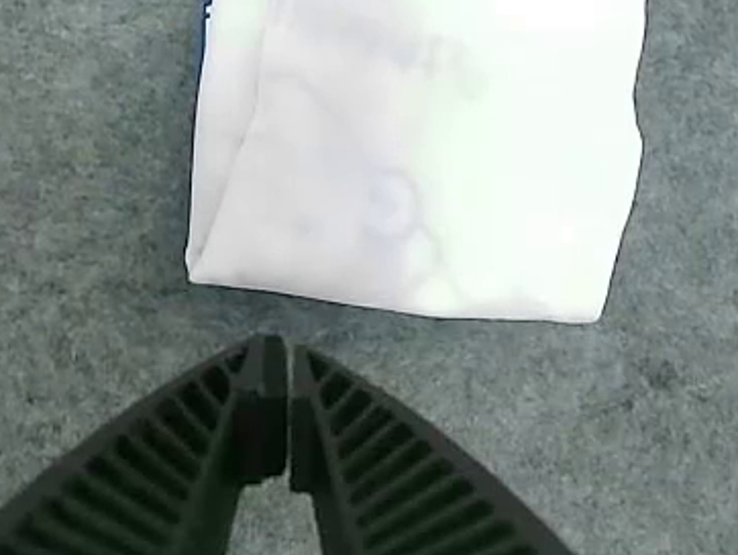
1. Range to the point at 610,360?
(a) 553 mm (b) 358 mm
(b) 358 mm
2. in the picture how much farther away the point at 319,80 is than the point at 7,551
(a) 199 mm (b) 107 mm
(a) 199 mm
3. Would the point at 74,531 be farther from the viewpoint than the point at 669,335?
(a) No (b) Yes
(a) No
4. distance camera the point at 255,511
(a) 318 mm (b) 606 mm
(a) 318 mm
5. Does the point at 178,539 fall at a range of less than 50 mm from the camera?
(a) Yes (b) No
(b) No
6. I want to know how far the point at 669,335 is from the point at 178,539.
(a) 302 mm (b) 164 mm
(a) 302 mm
